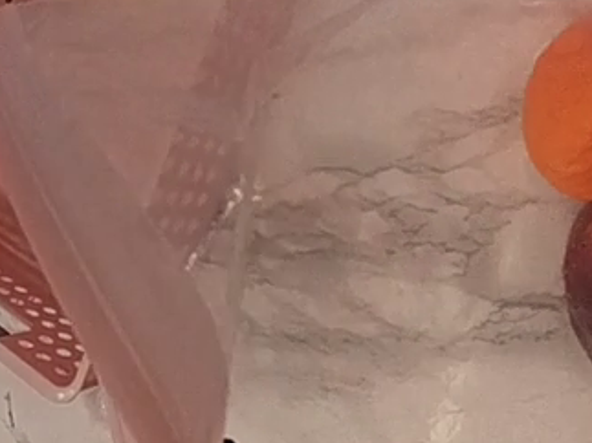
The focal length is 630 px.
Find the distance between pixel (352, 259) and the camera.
32.2 centimeters.
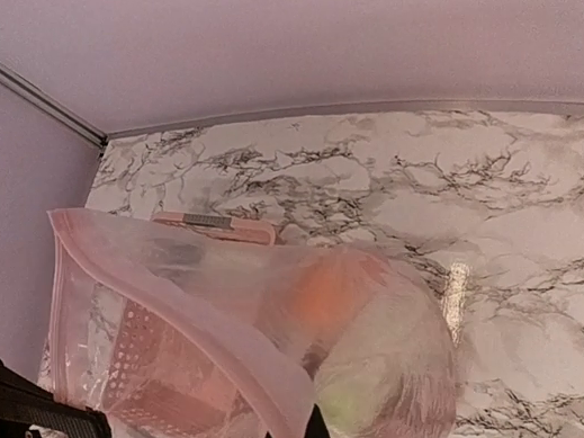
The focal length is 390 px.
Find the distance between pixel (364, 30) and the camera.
41.9 centimeters.
